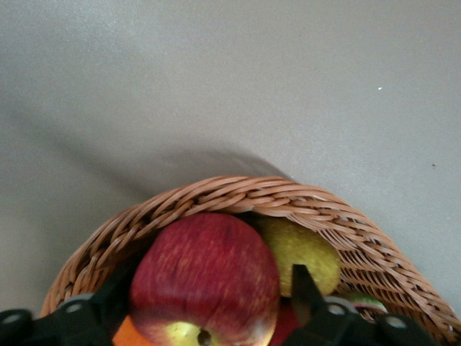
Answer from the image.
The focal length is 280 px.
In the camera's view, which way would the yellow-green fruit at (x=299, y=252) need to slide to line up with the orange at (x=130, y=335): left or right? Left.
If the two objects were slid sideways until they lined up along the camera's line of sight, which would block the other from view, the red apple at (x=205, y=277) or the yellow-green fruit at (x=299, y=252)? The red apple.
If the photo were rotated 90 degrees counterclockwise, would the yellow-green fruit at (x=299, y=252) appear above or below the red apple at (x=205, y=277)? Above.
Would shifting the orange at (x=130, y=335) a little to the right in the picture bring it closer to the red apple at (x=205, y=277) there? Yes.
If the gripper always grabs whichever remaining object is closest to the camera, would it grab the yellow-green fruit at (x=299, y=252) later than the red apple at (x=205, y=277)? Yes.
